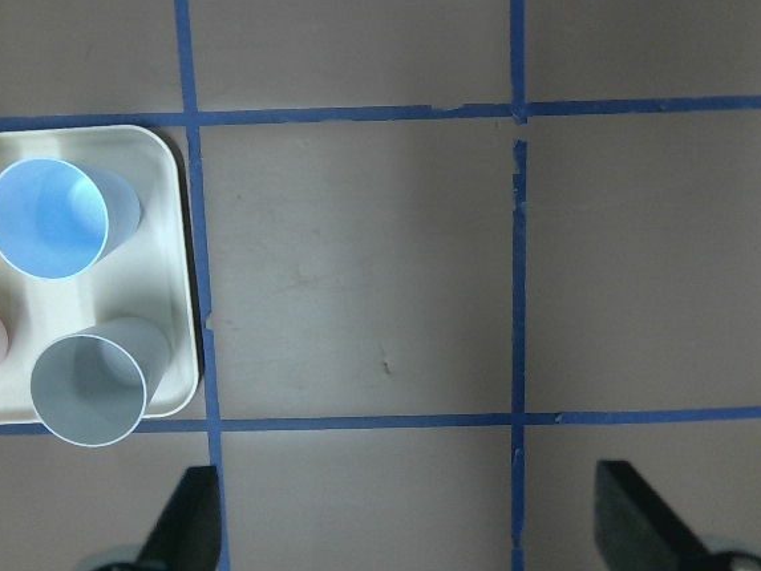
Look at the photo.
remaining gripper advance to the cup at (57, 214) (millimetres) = 290
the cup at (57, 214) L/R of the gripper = left
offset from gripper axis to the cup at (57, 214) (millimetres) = 229 left / 55 up
